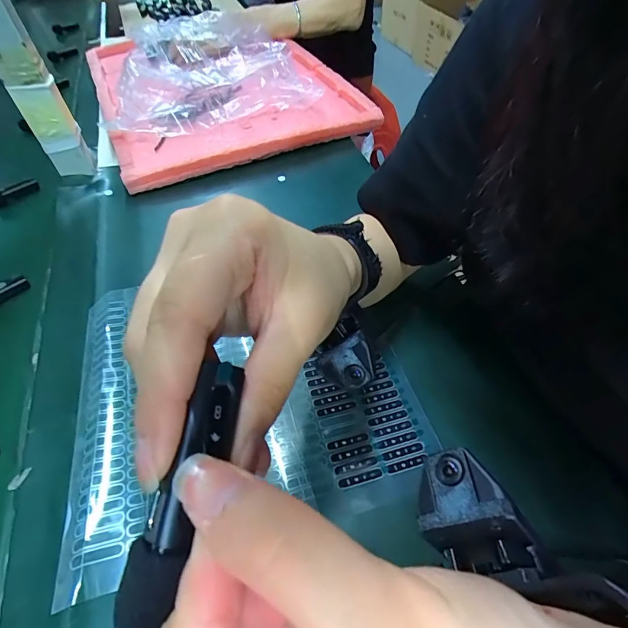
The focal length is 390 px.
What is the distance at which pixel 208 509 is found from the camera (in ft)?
0.260

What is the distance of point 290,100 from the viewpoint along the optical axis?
0.560 meters

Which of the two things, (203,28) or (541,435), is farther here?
(203,28)

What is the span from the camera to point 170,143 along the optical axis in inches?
20.98

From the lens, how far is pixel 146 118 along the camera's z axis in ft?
1.713

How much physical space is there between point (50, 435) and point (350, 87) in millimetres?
615

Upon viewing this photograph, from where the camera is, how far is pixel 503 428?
12.85 inches

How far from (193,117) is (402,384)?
0.494m

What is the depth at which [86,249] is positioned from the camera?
42.8 cm

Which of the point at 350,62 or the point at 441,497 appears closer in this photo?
the point at 441,497

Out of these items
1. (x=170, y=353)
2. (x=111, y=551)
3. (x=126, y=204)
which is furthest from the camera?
(x=126, y=204)

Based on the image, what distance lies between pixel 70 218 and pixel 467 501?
519 millimetres

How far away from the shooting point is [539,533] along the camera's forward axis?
0.282m

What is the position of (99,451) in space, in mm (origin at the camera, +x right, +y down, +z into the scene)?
(-154, 98, 280)

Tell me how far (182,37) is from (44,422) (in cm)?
66.7

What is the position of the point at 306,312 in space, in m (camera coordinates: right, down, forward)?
(-0.003, -0.001, 0.129)

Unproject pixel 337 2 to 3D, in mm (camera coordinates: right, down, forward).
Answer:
(43, -594, 714)

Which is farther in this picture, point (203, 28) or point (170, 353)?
point (203, 28)

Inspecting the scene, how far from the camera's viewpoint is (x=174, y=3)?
933mm

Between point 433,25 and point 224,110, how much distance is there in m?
2.227

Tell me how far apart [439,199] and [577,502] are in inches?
9.21

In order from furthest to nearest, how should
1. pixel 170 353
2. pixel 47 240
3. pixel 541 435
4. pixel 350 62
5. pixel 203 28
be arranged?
1. pixel 350 62
2. pixel 203 28
3. pixel 47 240
4. pixel 541 435
5. pixel 170 353

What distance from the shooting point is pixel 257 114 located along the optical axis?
0.580 meters
